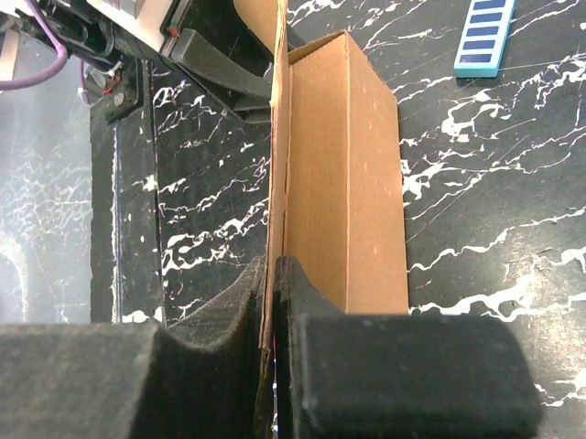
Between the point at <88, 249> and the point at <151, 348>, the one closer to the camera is the point at <151, 348>.
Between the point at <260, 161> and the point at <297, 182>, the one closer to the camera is the point at <297, 182>.
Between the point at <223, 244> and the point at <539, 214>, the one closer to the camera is the point at <539, 214>.
